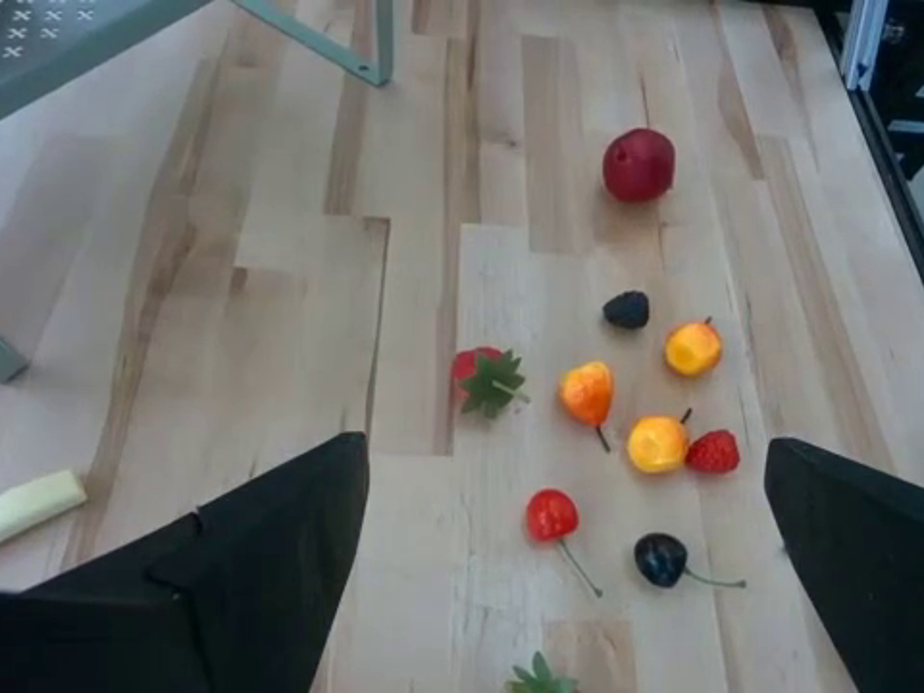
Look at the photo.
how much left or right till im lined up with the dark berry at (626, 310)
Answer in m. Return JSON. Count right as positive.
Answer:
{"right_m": 0.054}
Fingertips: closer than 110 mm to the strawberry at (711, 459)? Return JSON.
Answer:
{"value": false}
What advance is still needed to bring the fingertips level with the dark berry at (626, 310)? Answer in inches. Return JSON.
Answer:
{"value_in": 9.9}
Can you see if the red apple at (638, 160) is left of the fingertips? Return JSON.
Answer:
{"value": false}
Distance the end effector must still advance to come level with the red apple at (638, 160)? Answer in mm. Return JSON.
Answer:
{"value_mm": 311}
